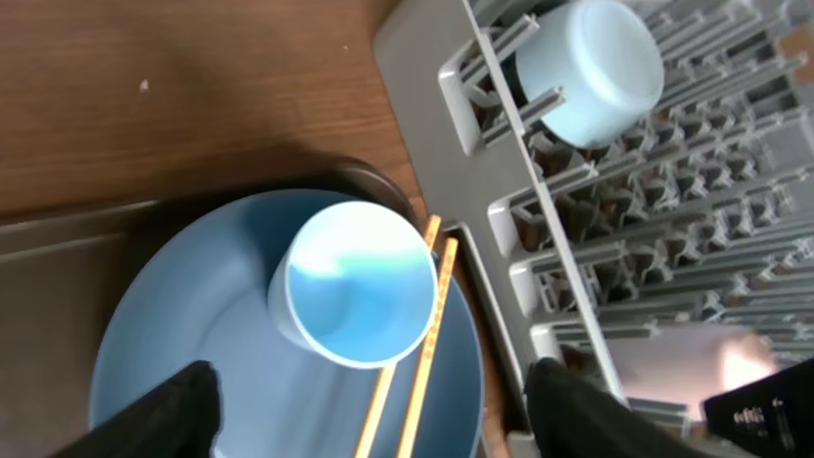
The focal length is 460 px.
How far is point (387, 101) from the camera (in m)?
0.352
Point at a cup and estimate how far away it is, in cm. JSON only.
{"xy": [591, 53], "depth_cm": 31.1}
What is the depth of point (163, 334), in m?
0.232
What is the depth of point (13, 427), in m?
0.214
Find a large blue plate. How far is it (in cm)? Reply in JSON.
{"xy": [189, 315], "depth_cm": 24.6}
